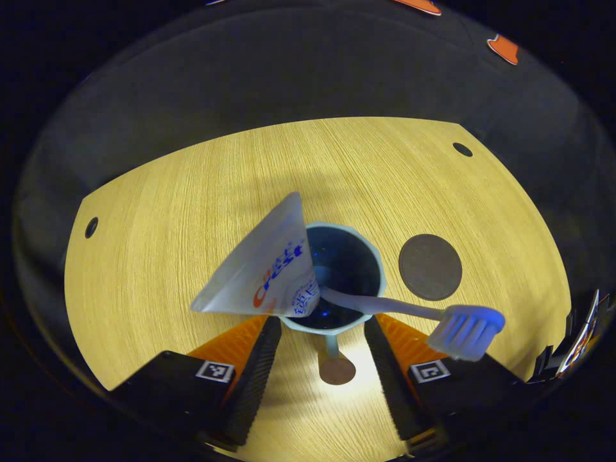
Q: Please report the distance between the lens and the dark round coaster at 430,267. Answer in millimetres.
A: Maybe 239 millimetres.
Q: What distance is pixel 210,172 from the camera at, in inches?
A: The camera is 12.7 inches from pixel 210,172.
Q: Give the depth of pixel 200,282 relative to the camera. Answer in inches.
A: That's 9.1 inches.
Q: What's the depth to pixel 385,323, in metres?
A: It's roughly 0.113 metres from the lens.
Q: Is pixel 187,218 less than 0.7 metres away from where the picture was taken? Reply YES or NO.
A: YES.
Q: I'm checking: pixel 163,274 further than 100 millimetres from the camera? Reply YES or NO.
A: YES.
